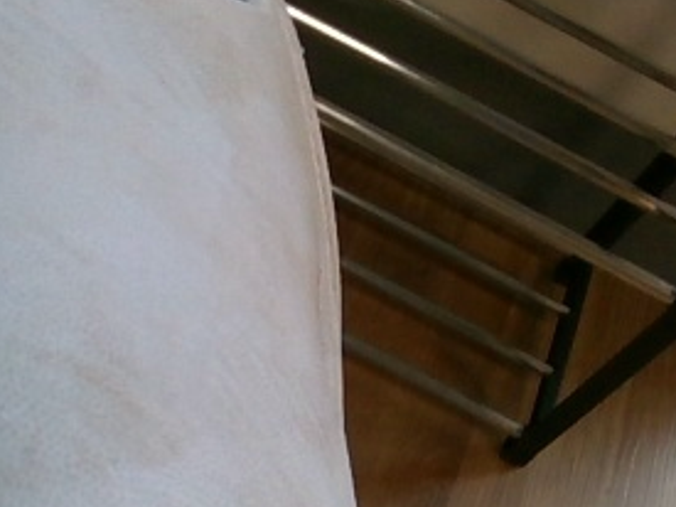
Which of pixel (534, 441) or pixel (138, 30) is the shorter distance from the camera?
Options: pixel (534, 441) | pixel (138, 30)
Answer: pixel (138, 30)
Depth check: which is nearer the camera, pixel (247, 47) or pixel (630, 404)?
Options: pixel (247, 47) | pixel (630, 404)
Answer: pixel (247, 47)
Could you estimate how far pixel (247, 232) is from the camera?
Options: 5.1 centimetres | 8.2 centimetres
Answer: 8.2 centimetres
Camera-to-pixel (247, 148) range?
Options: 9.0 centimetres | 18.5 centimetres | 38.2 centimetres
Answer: 9.0 centimetres
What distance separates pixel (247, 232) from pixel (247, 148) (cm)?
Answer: 1.1 centimetres
